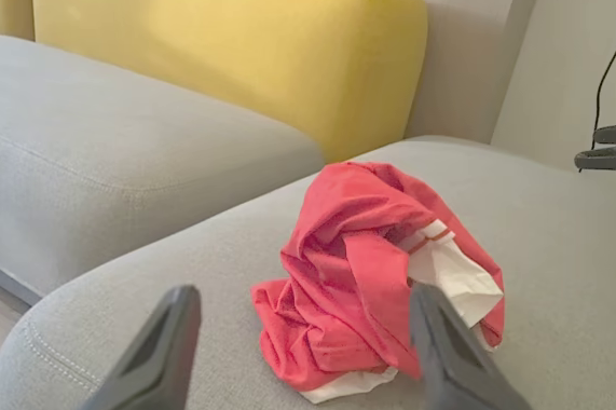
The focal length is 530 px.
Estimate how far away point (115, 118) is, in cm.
89.6
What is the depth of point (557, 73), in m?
1.36
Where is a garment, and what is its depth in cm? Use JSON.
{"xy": [381, 238], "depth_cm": 36.6}
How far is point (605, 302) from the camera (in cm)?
58.1
